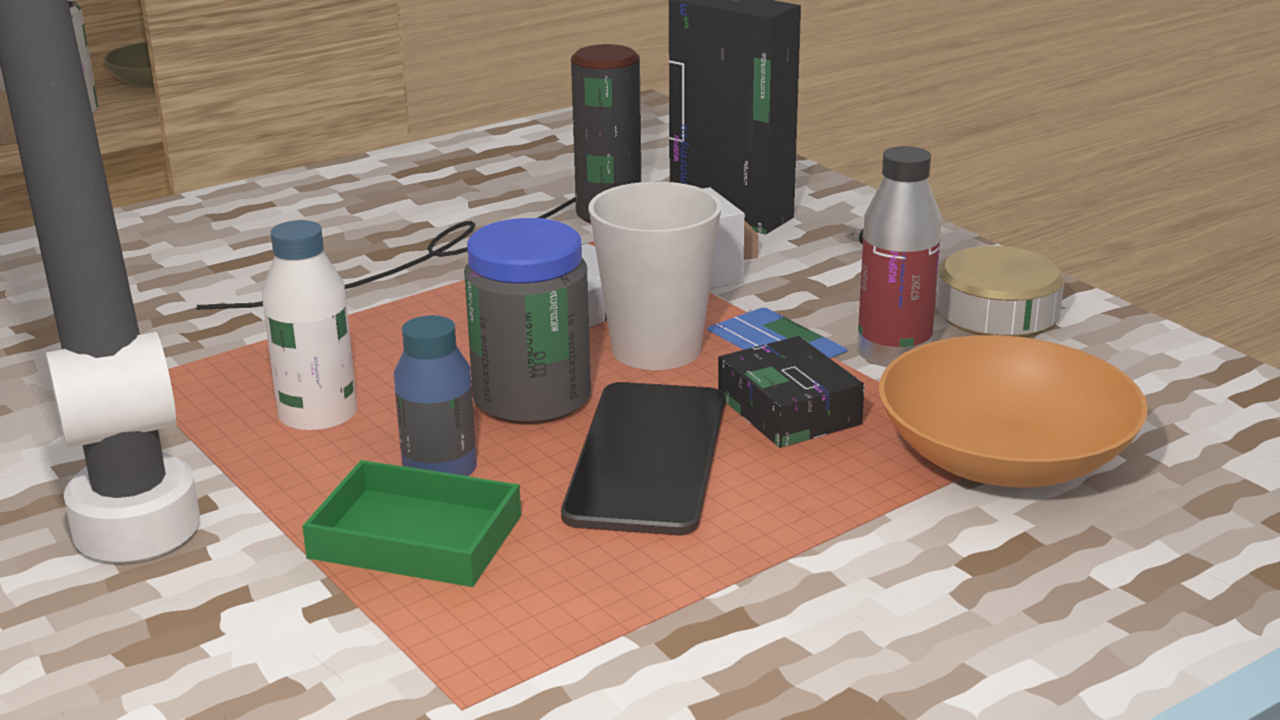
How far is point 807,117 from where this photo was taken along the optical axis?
396.8 centimetres

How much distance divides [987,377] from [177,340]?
0.543 metres

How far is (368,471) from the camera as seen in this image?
915mm

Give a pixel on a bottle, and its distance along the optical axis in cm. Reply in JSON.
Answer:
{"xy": [899, 259], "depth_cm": 102.1}

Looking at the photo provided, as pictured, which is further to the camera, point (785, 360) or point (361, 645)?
point (785, 360)

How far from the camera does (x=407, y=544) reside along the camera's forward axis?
33.11 inches

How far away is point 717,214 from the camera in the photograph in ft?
3.344

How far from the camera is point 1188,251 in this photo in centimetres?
321.5

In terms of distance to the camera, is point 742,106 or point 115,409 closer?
point 115,409

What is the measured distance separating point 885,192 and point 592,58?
0.999 ft

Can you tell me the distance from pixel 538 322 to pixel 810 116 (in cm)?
311.1

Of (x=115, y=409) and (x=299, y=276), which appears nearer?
(x=115, y=409)

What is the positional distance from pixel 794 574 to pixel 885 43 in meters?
3.853

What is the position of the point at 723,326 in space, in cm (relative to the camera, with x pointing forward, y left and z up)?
(110.9, -5.7, 2.3)

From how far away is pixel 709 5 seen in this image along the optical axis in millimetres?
1205

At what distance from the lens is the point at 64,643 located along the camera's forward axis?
80.5 cm

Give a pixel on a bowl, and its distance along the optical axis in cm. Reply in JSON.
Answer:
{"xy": [1012, 408], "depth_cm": 98.9}

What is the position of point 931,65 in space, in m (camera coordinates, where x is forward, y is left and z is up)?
(4.333, -0.784, 0.792)

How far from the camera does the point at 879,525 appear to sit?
890 millimetres
